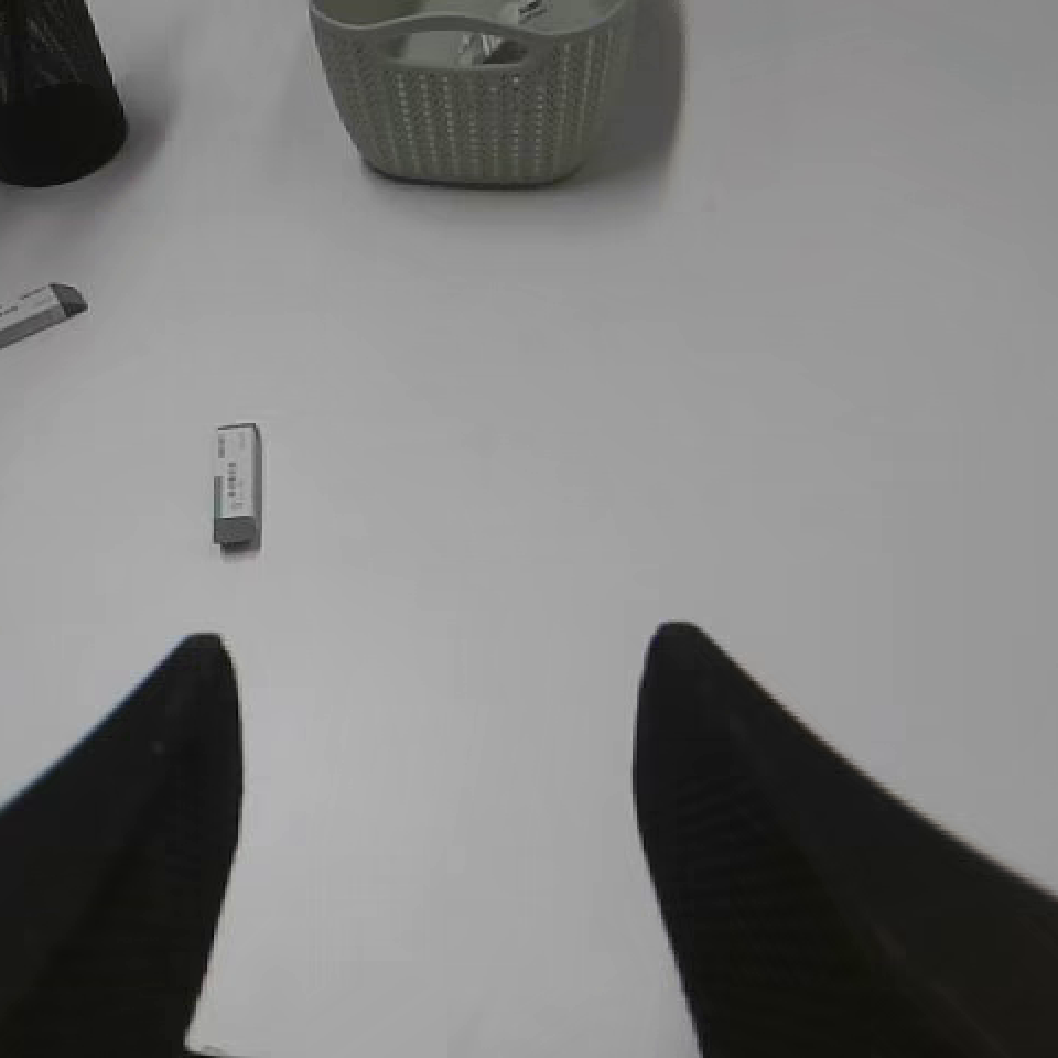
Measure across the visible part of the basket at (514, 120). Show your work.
True size: about 12.9 cm
Edge pixels: (333, 92), (616, 92)
Size in the image = 616 - 333 = 283 px
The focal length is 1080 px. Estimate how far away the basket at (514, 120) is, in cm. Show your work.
Depth = focal length * true size / size in the image = 1080 * 12.9 / 283 = 49.2 cm
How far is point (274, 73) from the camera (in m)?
0.597
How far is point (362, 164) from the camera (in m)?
0.545
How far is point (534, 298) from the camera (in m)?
0.483
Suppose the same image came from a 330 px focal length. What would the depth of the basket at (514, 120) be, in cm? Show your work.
Depth = focal length * true size / size in the image = 330 * 12.9 / 283 = 15.0 cm
